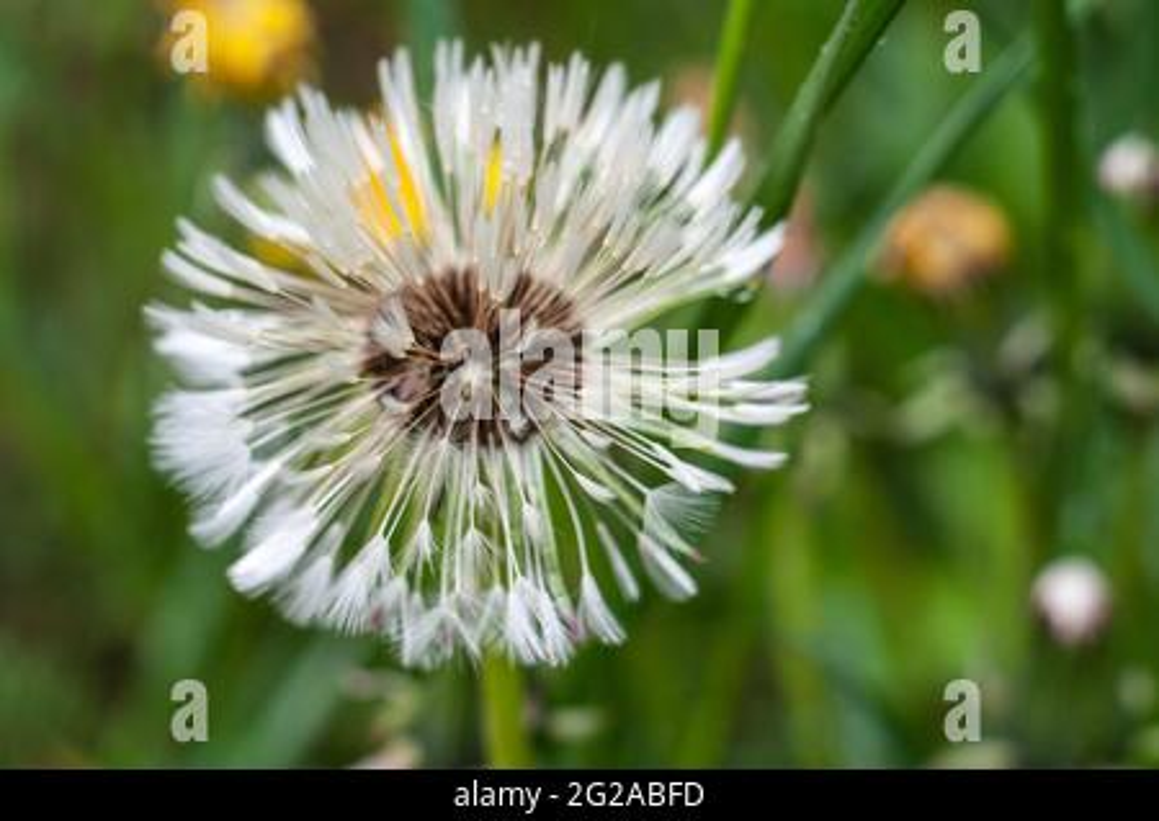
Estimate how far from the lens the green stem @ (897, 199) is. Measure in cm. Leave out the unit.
22.1
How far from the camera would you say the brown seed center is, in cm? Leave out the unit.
20.0
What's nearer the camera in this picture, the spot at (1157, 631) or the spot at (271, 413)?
spot at (271, 413)
